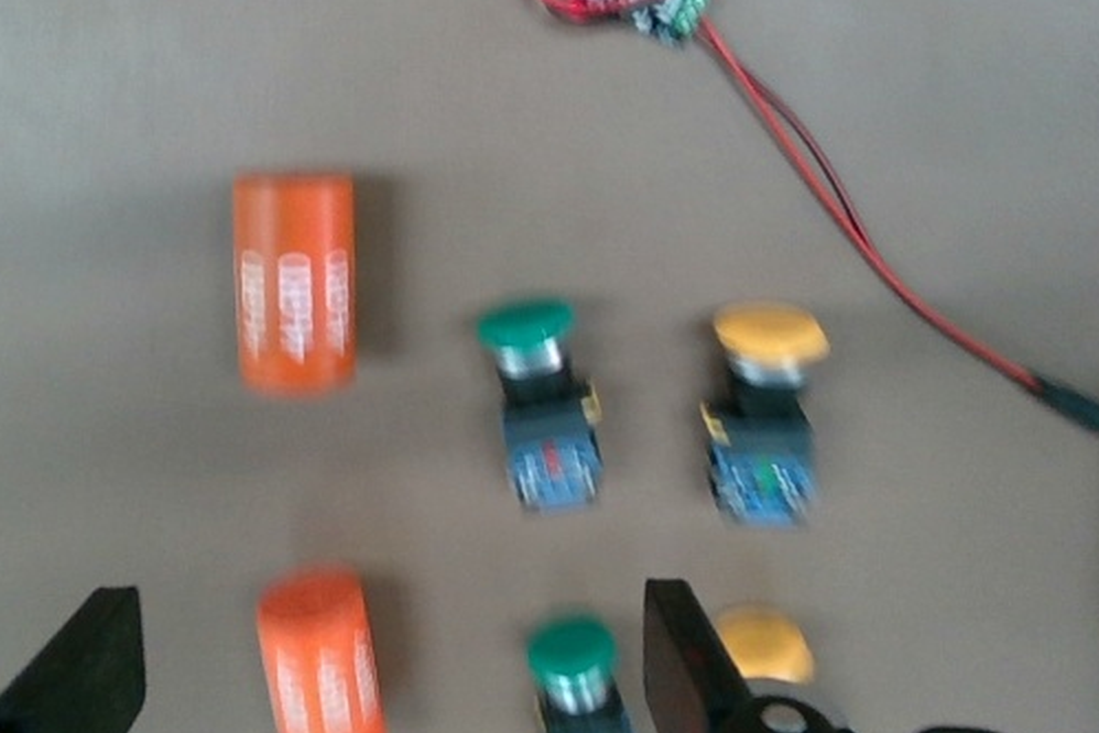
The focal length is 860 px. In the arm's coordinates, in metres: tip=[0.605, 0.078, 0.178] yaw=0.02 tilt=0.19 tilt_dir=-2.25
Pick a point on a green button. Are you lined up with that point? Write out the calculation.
Green button: at (529, 324)
Spot straight below the gripper: (479, 341)
Offset right in the picture ≈ 0.018 m
Offset up in the picture ≈ 0.008 m
Picture right, in the arm's axes = (cos(yaw), sin(yaw)) = (cos(0.02), sin(0.02)) = (1.000, 0.020)
Picture up, in the arm's axes = (-sin(yaw), cos(yaw)) = (-0.020, 1.000)
Move = offset right · picture right + offset up · picture up = 0.018 · (1.000, 0.020) + 0.008 · (-0.020, 1.000) = (0.018, 0.008) m
New position = tip + move = (0.605, 0.078) + (0.018, 0.008) = (0.623, 0.086) m
Distance to move = √(0.018² + 0.008²) = 0.01970 m
Lined up (within 0.02 m)? 0.01970 < 0.02, so yes
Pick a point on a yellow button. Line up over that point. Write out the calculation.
Yellow button: at (769, 335)
Spot straight below the gripper: (479, 341)
Offset right in the picture ≈ 0.107 m
Offset up in the picture ≈ 0.004 m
Picture right, in the arm's axes = (cos(yaw), sin(yaw)) = (cos(0.02), sin(0.02)) = (1.000, 0.020)
Picture up, in the arm's axes = (-sin(yaw), cos(yaw)) = (-0.020, 1.000)
Move = offset right · picture right + offset up · picture up = 0.107 · (1.000, 0.020) + 0.004 · (-0.020, 1.000) = (0.107, 0.006) m
New position = tip + move = (0.605, 0.078) + (0.107, 0.006) = (0.712, 0.084) m
Distance to move = √(0.107² + 0.006²) = 0.107 m
Lined up before the move (within 0.02 m)? 0.107 ≥ 0.02, so no
